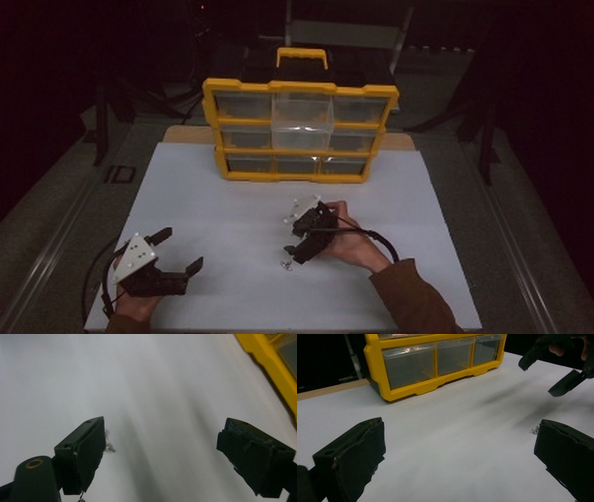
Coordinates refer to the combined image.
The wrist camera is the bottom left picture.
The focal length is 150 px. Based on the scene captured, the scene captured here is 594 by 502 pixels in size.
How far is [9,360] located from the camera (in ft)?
0.55

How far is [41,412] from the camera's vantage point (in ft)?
0.53

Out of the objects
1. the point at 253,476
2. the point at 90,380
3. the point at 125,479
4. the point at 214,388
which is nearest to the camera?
the point at 253,476

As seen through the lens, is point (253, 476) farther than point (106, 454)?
No

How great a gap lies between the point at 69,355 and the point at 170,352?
128 millimetres

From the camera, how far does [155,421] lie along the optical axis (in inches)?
6.99

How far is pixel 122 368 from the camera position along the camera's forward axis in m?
0.19

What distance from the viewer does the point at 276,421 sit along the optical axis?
203 mm

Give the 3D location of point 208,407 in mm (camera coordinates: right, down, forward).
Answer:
(76, -13, 193)

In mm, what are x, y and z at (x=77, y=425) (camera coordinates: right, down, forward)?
(-76, 9, 163)

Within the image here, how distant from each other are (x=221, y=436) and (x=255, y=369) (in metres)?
0.18

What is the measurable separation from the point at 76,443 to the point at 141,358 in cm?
15.9

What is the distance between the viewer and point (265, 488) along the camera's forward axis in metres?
0.07

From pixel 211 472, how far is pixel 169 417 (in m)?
0.08

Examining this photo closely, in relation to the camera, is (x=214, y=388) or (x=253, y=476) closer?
(x=253, y=476)

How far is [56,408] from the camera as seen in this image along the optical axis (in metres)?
0.16

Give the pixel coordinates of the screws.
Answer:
(109, 447)

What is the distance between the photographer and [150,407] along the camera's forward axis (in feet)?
0.59
